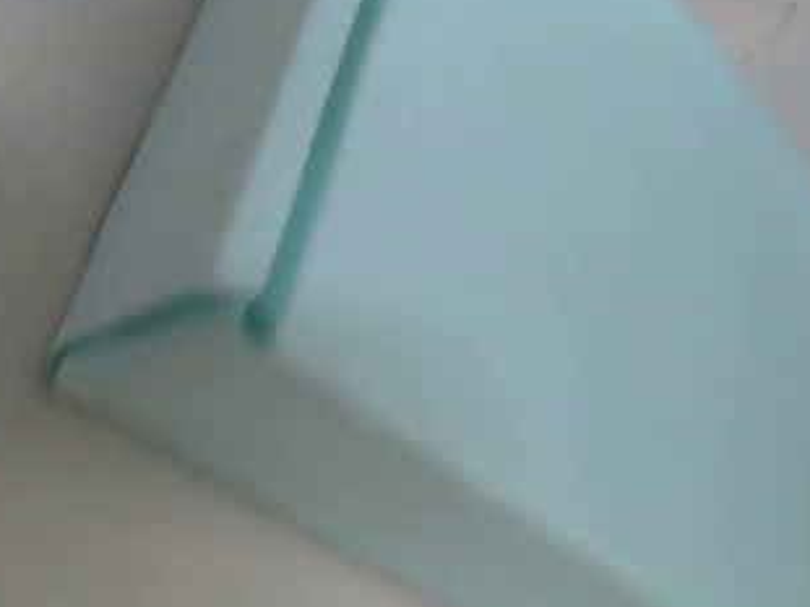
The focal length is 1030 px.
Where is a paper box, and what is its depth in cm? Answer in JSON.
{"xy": [470, 267], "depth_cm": 13.1}
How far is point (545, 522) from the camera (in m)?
0.136
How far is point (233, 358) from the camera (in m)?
0.112
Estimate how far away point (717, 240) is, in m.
0.176
